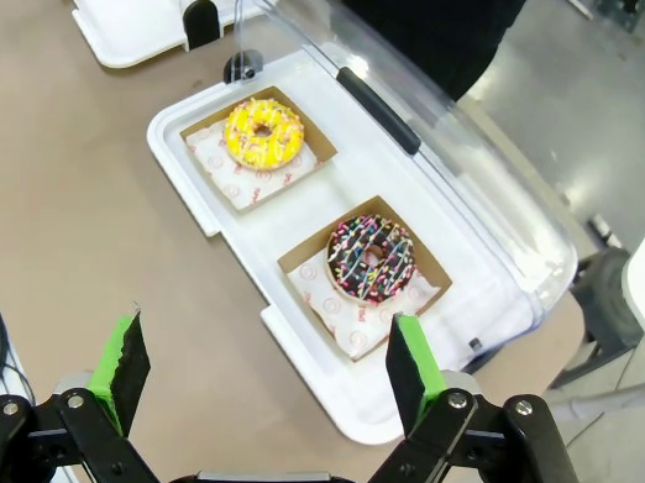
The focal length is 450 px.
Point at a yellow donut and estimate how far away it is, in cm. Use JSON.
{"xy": [263, 131], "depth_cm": 52.6}
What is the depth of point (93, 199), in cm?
51.6
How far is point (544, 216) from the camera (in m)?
0.311
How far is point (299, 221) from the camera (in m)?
0.503
